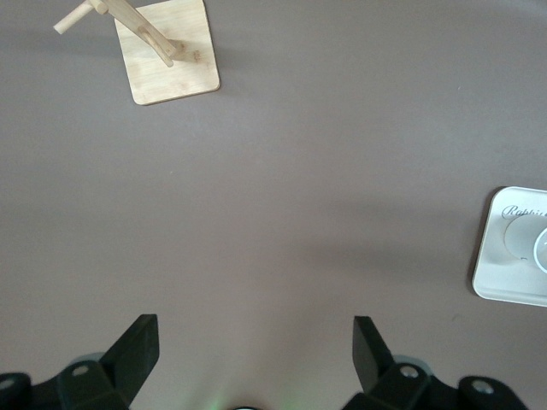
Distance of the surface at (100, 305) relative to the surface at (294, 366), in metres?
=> 0.420 m.
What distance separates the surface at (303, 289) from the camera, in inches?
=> 25.9 in.
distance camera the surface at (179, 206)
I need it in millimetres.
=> 638 mm.
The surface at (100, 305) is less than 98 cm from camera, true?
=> Yes.
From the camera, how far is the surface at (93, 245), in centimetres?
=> 65.7 cm.
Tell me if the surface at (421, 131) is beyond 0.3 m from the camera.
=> Yes.
